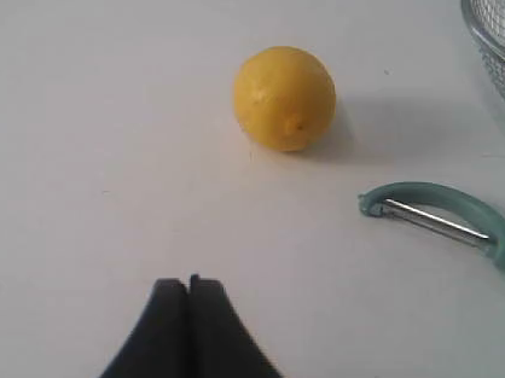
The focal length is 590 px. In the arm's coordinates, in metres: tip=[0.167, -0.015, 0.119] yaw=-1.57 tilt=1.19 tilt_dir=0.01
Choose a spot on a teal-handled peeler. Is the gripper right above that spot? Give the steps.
Teal-handled peeler: at (471, 231)
Going straight down, the gripper lands: below the image
Error right in the image ≈ 0.128 m
Error up in the image ≈ 0.113 m
Image right, in the arm's axes = (cos(yaw), sin(yaw)) = (cos(-1.57), sin(-1.57)) = (0.001, -1.000)
Image up, in the arm's axes = (-sin(yaw), cos(yaw)) = (1.000, 0.001)
Move = error right * image right + error up * image up = 0.128 * (0.001, -1.000) + 0.113 * (1.000, 0.001) = (0.113, -0.128) m
Goal = tip + move = (0.167, -0.015) + (0.113, -0.128) = (0.280, -0.143) m
Length of the move = sqrt(0.113^2 + (-0.128)^2) = 0.171 m
Lined up (within 0.02 m)? 0.171 >= 0.02, so no
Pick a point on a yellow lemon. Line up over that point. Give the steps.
Yellow lemon: at (284, 100)
Going straight down, the gripper lands: below the image
Error right in the image ≈ 0.048 m
Error up in the image ≈ 0.168 m
Image right, in the arm's axes = (cos(yaw), sin(yaw)) = (cos(-1.57), sin(-1.57)) = (0.001, -1.000)
Image up, in the arm's axes = (-sin(yaw), cos(yaw)) = (1.000, 0.001)
Move = error right * image right + error up * image up = 0.048 * (0.001, -1.000) + 0.168 * (1.000, 0.001) = (0.168, -0.048) m
Goal = tip + move = (0.167, -0.015) + (0.168, -0.048) = (0.335, -0.063) m
Length of the move = sqrt(0.168^2 + (-0.048)^2) = 0.175 m
Lined up before the move (within 0.02 m)? 0.175 >= 0.02, so no
